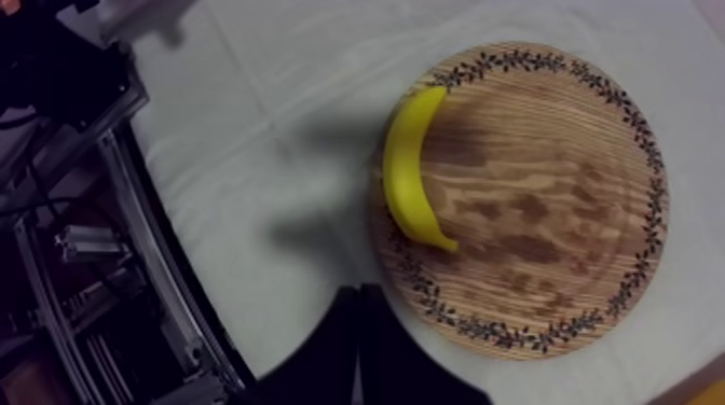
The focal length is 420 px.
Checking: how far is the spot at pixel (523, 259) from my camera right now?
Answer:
~368 mm
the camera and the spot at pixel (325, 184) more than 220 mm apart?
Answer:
yes
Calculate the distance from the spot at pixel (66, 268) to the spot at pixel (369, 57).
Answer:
~423 mm
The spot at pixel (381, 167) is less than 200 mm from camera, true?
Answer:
no
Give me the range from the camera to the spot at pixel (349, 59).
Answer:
~398 mm
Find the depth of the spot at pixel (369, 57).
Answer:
~397 mm
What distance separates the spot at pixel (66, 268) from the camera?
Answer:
~395 mm
